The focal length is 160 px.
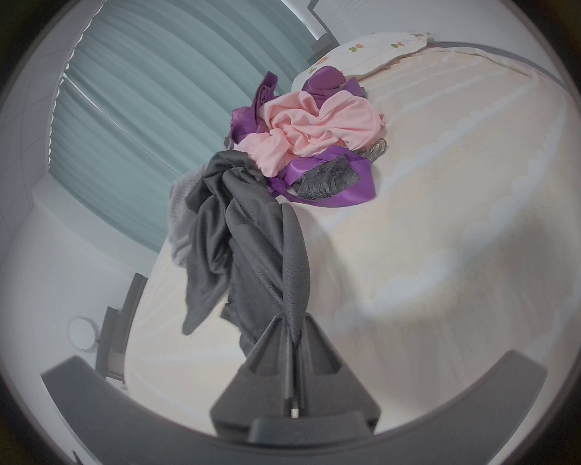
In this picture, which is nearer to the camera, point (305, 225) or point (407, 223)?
point (407, 223)

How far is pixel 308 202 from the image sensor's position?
0.16 meters

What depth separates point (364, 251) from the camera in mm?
100

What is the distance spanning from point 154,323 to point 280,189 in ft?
1.71

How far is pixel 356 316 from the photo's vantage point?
3.27 inches

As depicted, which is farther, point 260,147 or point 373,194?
point 260,147

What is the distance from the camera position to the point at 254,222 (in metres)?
0.15

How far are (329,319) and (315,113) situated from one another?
0.22m

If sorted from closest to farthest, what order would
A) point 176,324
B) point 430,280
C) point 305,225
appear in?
point 430,280, point 305,225, point 176,324

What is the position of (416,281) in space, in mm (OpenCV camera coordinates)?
(70, 27, 70)

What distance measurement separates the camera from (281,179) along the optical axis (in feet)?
0.71

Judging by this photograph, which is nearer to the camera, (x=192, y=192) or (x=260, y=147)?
(x=260, y=147)

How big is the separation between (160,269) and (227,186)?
2.354 ft

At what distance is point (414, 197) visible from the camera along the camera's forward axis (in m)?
0.09

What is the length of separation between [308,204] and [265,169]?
9.4cm

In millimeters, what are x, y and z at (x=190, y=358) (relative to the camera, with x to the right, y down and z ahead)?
(-139, 176, 158)

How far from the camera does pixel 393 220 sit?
0.10m

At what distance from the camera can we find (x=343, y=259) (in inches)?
4.26

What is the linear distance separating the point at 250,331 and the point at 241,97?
147.9 cm

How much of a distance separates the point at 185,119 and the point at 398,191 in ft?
5.31

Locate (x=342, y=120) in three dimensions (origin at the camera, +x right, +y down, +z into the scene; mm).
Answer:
(57, -122, 145)

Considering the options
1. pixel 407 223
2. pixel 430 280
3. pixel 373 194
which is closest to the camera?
pixel 430 280

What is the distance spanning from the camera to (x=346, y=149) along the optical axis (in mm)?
145
